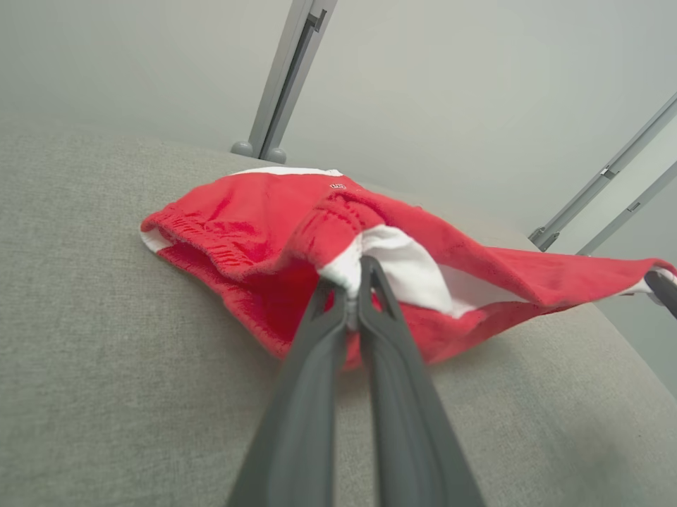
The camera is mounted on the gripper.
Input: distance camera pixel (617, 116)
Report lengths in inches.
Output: 34.7 in
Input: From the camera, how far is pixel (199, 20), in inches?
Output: 19.9 in
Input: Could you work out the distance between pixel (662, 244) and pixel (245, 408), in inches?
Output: 47.0 in
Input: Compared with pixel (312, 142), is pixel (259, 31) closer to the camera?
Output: yes
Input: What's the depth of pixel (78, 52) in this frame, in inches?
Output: 19.4 in
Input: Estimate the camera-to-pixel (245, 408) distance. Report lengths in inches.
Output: 7.3 in
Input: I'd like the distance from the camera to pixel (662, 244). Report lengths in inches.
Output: 34.9 in
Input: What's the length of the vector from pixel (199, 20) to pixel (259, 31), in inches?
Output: 3.5 in
